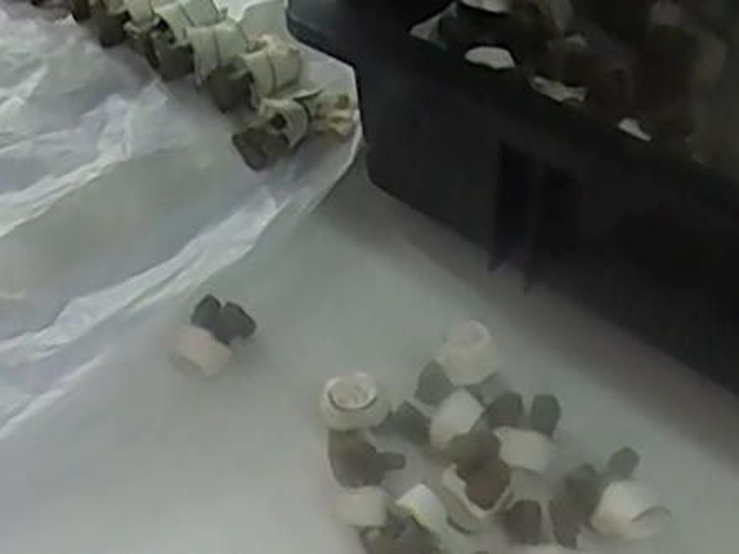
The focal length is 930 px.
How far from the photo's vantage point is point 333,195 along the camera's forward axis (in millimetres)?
376

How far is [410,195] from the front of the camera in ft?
1.303

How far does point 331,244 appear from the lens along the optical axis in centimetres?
38.4

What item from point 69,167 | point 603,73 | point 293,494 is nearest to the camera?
point 293,494

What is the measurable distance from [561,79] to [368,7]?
7.5 cm

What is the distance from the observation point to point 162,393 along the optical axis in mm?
336

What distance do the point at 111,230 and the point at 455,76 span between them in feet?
0.484

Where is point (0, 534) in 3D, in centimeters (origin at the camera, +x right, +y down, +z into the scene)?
(-12.5, 8.7, 31.4)

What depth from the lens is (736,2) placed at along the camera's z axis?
37.8 centimetres

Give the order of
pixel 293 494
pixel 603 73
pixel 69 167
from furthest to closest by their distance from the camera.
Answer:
pixel 69 167, pixel 603 73, pixel 293 494

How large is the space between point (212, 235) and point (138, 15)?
11.6 centimetres

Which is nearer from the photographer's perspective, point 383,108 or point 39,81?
point 383,108

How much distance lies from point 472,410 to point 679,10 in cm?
17.0

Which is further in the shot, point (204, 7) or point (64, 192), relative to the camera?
point (204, 7)

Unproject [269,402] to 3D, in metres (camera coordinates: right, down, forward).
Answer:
(-0.035, 0.044, 0.331)

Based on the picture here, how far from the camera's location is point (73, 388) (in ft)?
1.090

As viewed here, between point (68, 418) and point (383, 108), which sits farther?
point (383, 108)

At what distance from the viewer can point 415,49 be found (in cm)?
36.4

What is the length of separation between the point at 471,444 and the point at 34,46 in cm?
26.4

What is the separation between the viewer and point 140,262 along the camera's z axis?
35.5 centimetres

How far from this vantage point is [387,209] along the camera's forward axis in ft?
1.296

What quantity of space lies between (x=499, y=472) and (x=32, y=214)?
0.668 ft

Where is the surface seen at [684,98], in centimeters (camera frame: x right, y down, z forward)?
(11.2, -6.3, 33.2)
